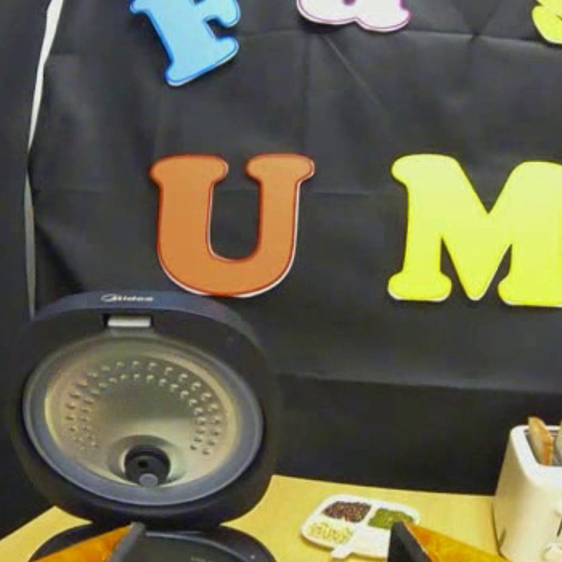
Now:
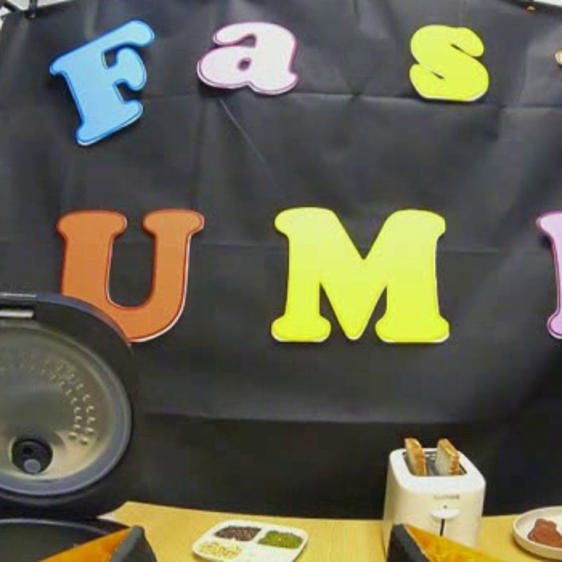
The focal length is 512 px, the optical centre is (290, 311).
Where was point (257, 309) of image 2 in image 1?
[373, 263]
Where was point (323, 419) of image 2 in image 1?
[441, 385]
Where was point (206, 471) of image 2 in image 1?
[314, 438]
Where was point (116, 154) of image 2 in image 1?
[213, 95]
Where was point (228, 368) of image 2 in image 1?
[341, 325]
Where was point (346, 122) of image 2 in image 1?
[466, 64]
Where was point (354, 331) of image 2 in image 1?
[475, 291]
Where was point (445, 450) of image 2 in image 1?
out of view
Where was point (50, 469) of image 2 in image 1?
[167, 481]
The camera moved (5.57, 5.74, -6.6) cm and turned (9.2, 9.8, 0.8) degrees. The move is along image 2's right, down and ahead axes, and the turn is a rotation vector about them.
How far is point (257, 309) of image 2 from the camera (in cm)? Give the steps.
Same point in image 1: (373, 263)
Lens distortion: too large to triangulate
Estimated depth ≈ 93.3 cm
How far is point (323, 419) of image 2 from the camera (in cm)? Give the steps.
Same point in image 1: (441, 385)
Lens distortion: too large to triangulate
Estimated depth ≈ 90.3 cm
